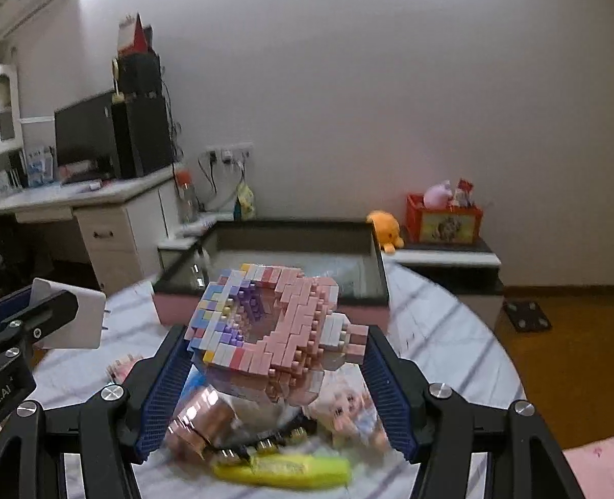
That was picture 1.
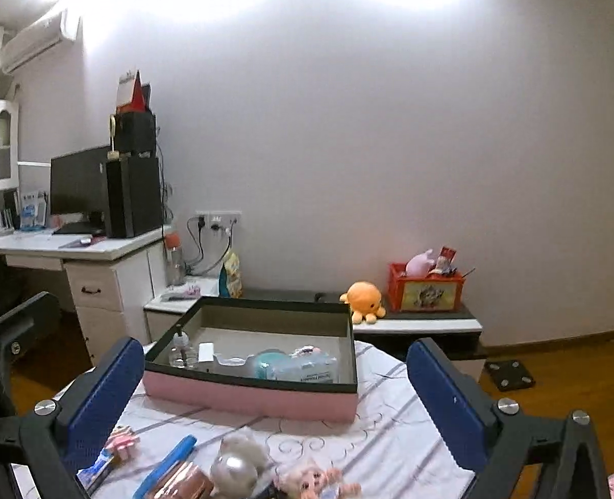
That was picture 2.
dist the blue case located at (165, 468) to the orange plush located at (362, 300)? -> Around 1062 mm
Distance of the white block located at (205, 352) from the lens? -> Around 405 mm
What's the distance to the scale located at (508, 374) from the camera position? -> Around 1344 mm
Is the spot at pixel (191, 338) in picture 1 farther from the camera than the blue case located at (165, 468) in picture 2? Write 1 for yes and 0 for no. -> 0
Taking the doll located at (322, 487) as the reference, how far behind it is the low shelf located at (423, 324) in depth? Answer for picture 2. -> Around 969 mm
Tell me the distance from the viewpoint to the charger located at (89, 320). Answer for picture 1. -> Around 154 mm
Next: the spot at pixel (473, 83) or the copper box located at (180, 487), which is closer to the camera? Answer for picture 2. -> The copper box located at (180, 487)
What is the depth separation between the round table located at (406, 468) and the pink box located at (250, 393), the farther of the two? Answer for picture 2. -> Around 80 mm
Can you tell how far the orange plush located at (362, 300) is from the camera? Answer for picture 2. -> Around 1229 mm
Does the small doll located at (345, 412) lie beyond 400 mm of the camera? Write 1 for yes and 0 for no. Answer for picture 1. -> 0
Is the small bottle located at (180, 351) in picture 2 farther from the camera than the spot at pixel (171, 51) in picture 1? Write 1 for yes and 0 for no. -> 0
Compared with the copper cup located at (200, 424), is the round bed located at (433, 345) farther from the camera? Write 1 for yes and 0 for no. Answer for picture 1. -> 1
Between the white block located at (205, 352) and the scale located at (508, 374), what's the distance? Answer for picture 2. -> Around 1643 mm
